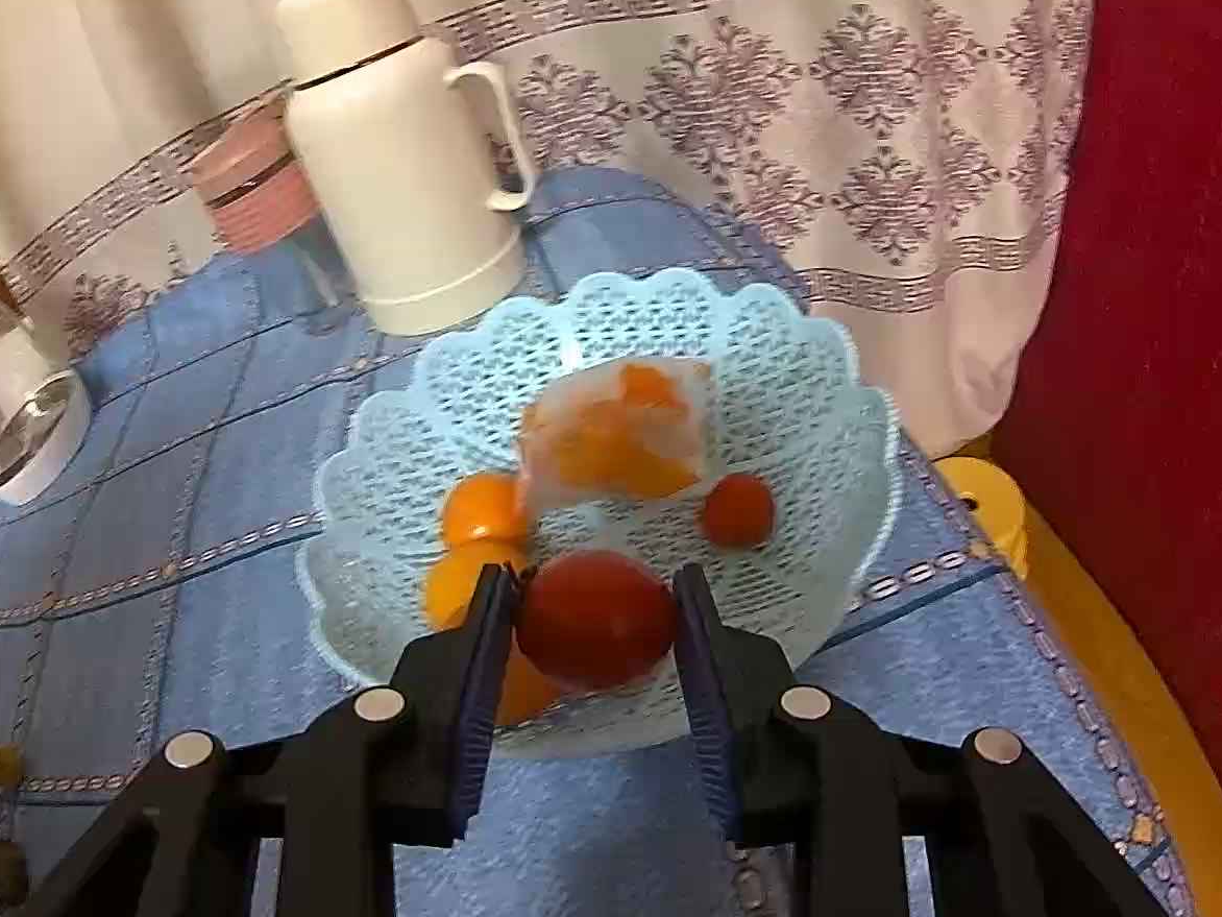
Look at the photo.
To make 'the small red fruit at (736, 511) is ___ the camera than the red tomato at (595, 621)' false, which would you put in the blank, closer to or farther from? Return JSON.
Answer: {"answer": "closer to"}
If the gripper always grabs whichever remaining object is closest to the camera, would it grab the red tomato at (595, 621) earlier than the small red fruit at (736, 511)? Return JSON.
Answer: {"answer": "yes"}
